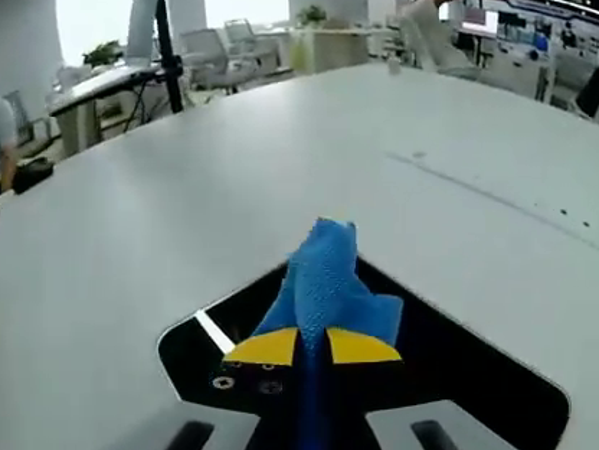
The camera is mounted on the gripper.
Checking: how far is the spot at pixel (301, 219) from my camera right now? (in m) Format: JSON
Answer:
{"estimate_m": 0.278}
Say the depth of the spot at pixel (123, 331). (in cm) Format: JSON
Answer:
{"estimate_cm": 18.7}
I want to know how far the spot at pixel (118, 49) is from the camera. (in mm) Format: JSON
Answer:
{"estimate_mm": 1925}
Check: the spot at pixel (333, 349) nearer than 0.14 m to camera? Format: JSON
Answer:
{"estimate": true}
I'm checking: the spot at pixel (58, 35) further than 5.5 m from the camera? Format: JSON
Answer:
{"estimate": false}
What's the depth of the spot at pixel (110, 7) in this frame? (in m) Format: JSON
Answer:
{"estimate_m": 2.617}
